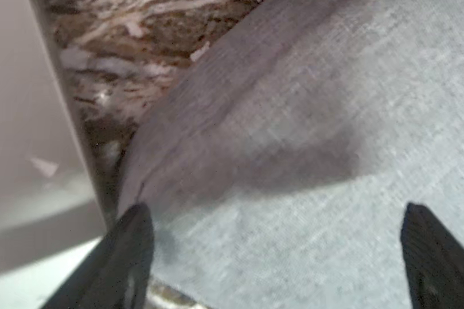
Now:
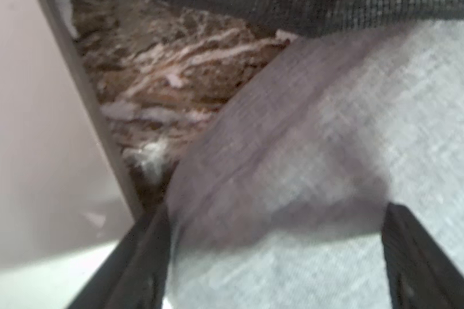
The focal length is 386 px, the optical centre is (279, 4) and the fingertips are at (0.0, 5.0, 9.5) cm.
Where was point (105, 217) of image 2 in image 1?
[57, 166]
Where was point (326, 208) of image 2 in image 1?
[291, 162]
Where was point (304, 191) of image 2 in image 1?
[271, 144]
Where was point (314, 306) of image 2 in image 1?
[273, 259]
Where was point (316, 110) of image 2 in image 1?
[285, 65]
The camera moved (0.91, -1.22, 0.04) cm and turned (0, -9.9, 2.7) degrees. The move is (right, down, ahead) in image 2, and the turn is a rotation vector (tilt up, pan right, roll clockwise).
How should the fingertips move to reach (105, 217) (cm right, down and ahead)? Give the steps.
In image 1: (57, 166)
Lens distortion: small
Corrected for the turn = (57, 166) rotated by (0, 9.9, -2.7) degrees = (145, 162)
Shift in y = 162 - 217 = -55 px
Pixels from centre = 162 - 4 = 158 px
Depth = (focal length · move down - pixels from centre · move ahead) / shift = (386 · (-1.22) - 158 · 0.04) / (-55) = (-470.92 - 6.32) / (-55) = -477.24 / (-55) = 8.7 cm
Right of the camera ≈ -3.9 cm
Down from the camera ≈ 4.5 cm
Offset = (right, down, depth) - fingertips = (-3.9, 4.5, 8.7) - (0.0, 5.0, 9.5) = (-3.9, -0.5, -0.8) cm
Is that point where the fingertips would close? maybe
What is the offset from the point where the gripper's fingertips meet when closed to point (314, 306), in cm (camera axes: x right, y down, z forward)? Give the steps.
In image 1: (273, 259)
Lens distortion: small
Corrected for the turn = (273, 259) rotated by (0, 9.9, -2.7) degrees = (352, 261)
Shift in y = 261 - 306 = -45 px
Pixels from centre = 261 - 4 = 257 px
Depth = (focal length · move down - pixels from centre · move ahead) / shift = (386 · (-1.22) - 257 · 0.04) / (-45) = (-470.92 - 10.28) / (-45) = -481.2 / (-45) = 10.7 cm
Right of the camera ≈ 1.0 cm
Down from the camera ≈ 7.9 cm
Offset = (right, down, depth) - fingertips = (1.0, 7.9, 10.7) - (0.0, 5.0, 9.5) = (1.0, 2.9, 1.2) cm
Is that point where the fingertips would close? no
